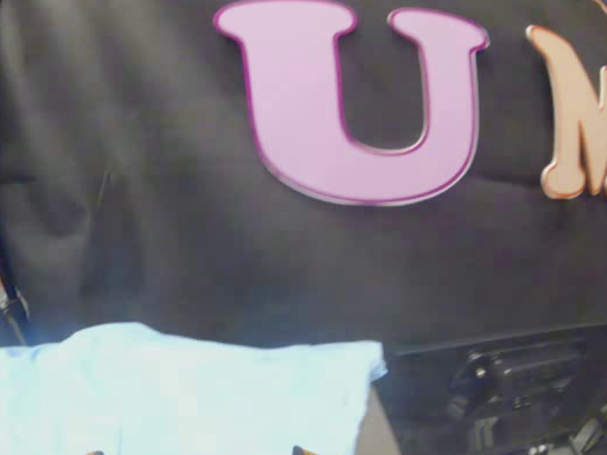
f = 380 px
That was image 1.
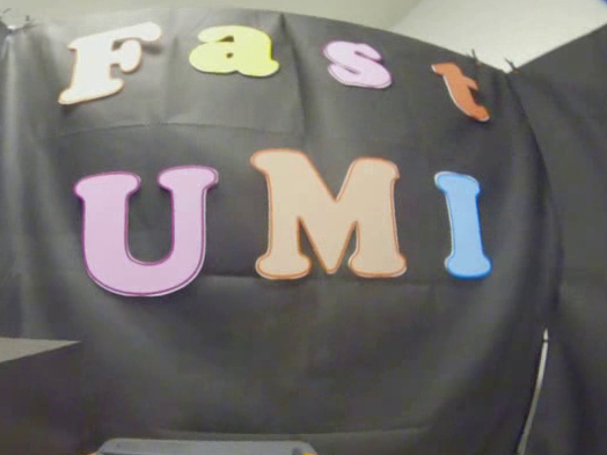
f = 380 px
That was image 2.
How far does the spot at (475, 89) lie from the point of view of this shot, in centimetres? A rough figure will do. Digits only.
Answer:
111
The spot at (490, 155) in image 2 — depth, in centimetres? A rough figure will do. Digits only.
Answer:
104
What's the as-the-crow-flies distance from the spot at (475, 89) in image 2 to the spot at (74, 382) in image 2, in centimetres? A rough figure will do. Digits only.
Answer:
142
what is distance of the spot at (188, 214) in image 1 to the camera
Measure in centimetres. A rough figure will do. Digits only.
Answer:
45
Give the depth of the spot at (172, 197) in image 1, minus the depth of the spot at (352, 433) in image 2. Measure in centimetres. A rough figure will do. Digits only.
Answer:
-30
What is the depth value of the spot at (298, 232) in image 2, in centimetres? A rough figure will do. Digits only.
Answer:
81
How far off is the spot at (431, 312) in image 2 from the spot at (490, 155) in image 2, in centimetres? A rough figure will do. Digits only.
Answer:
58
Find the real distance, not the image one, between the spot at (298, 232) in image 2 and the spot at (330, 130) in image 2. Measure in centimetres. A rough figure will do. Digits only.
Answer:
31
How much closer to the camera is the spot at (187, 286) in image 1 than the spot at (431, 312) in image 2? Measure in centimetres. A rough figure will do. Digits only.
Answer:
38
